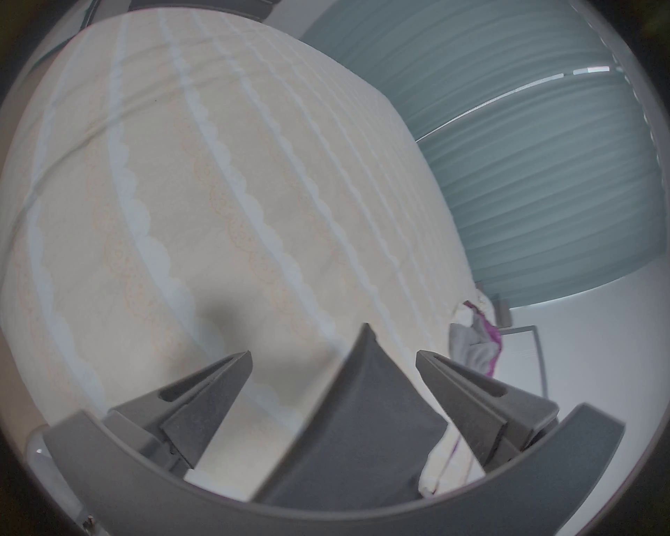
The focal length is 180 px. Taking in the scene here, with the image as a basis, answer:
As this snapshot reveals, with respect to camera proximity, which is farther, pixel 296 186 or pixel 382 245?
pixel 382 245

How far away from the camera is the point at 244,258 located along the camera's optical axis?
121 mm

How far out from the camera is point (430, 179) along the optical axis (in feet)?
2.573

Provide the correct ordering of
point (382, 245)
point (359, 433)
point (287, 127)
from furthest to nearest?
point (382, 245)
point (287, 127)
point (359, 433)

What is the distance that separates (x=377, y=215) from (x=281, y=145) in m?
0.167

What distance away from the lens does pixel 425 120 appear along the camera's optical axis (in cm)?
99.9

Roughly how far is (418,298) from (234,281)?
29.4 cm

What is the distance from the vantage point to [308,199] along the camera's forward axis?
0.575ft

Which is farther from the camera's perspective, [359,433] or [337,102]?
[337,102]

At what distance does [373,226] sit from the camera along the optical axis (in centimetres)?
24.9

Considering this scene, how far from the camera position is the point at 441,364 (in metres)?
0.071

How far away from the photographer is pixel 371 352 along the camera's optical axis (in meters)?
0.169

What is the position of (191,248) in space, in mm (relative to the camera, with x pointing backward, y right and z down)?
(-97, -91, -13)

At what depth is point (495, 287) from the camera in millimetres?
1336

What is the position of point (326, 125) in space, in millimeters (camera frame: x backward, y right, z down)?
(-237, -12, -223)

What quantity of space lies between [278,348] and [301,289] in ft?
0.164

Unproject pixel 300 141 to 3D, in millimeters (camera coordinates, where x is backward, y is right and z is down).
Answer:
(-188, -41, -153)

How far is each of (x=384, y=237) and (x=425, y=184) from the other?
1.839ft

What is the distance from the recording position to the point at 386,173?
346 mm

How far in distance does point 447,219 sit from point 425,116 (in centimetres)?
88.3

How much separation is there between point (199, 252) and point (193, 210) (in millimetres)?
30

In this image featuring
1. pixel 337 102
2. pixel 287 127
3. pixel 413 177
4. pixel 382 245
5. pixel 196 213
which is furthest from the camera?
pixel 413 177

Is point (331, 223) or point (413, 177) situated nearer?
point (331, 223)
